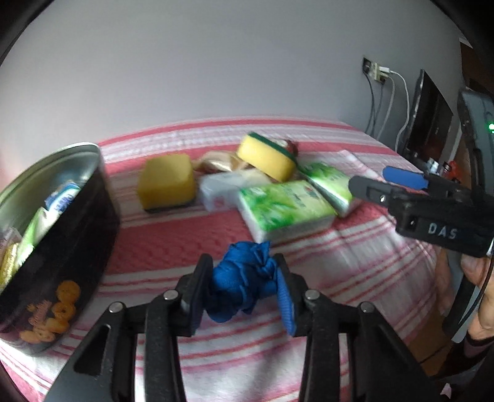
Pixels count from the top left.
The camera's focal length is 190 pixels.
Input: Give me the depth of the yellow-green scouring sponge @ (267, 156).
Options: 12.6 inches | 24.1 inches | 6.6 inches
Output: 6.6 inches
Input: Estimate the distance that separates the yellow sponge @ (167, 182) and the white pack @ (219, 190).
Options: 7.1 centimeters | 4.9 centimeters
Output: 4.9 centimeters
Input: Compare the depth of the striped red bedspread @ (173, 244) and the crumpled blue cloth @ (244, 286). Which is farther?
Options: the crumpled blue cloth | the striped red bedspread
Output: the striped red bedspread
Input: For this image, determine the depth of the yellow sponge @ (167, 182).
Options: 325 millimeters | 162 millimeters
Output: 162 millimeters
